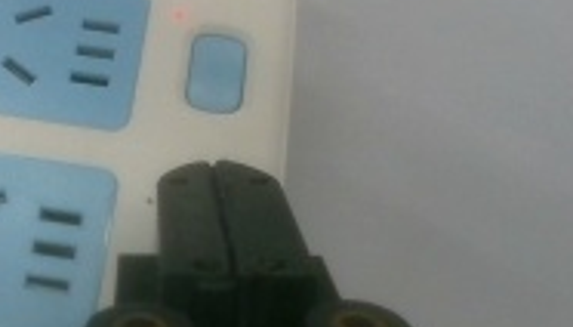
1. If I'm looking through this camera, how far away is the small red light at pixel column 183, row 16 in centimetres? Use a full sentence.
The z-distance from the camera to the small red light at pixel column 183, row 16 is 14.1 cm.
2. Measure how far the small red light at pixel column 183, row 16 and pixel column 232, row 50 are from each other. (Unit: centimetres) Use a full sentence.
Pixel column 232, row 50 lies at a distance from the small red light at pixel column 183, row 16 of about 1.3 cm.
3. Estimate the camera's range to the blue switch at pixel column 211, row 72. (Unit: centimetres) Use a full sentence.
From where the picture was taken, the blue switch at pixel column 211, row 72 is about 13.7 cm away.
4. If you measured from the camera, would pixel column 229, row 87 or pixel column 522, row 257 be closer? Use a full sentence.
Checking pixel column 229, row 87 against pixel column 522, row 257, the one with less depth is pixel column 229, row 87.
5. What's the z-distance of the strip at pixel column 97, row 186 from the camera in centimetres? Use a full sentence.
Relative to the camera, the strip at pixel column 97, row 186 sits at a depth of 12.1 cm.
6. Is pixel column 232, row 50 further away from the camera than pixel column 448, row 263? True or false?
false
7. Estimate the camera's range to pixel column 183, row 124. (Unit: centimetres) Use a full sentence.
Relative to the camera, pixel column 183, row 124 sits at a depth of 13.1 cm.
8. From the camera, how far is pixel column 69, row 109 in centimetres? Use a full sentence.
The distance between the lens and pixel column 69, row 109 is 12.6 cm.
